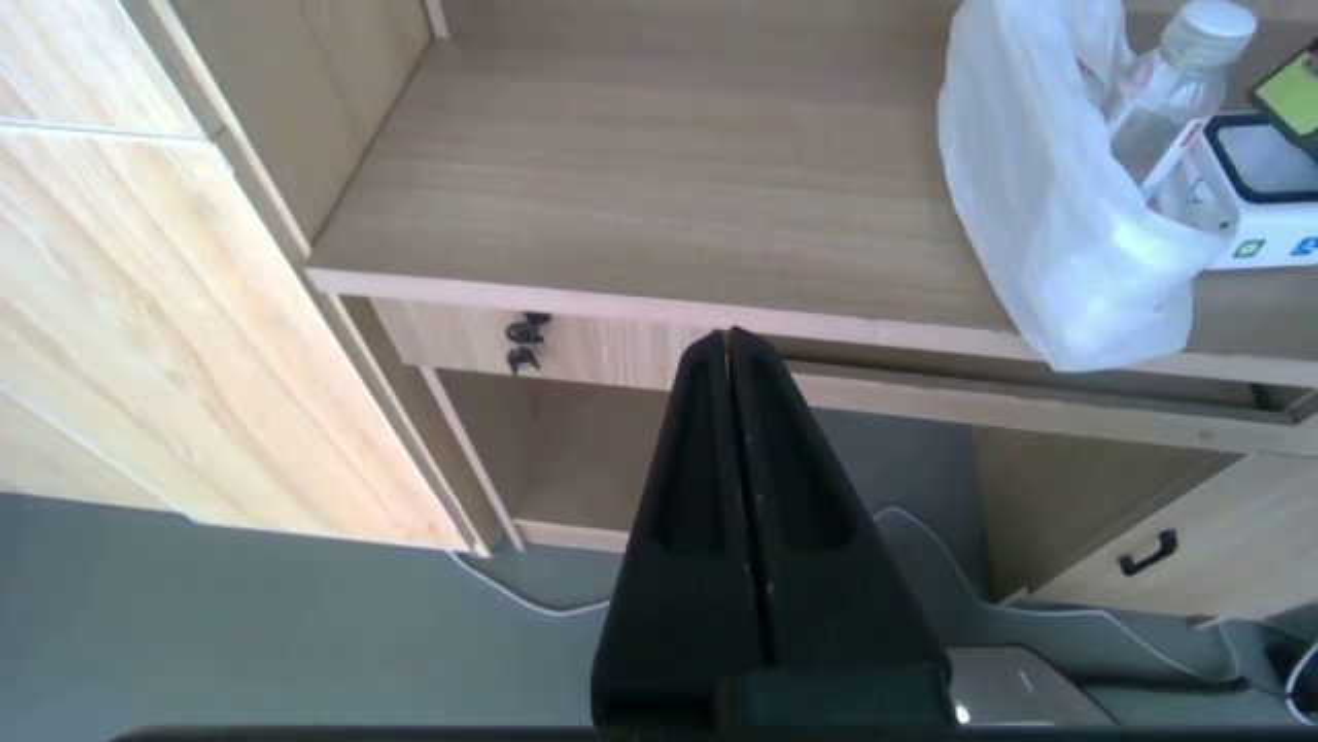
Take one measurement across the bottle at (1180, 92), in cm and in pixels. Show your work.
True size ≈ 5.3 cm
Edges: (1137, 59), (1209, 114)
Size in pixels = sqrt((1209 - 1137)^2 + (114 - 59)^2) = 91 px
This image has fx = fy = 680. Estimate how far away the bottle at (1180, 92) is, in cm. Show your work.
Distance from the camera = focal length * true size / size in pixels = 680 * 5.3 / 91 = 39.6 cm
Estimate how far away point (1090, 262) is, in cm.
39.7
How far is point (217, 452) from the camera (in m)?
0.770
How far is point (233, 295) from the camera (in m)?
0.532
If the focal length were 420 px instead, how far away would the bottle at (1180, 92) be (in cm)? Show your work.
Distance from the camera = focal length * true size / size in pixels = 420 * 5.3 / 91 = 24.5 cm
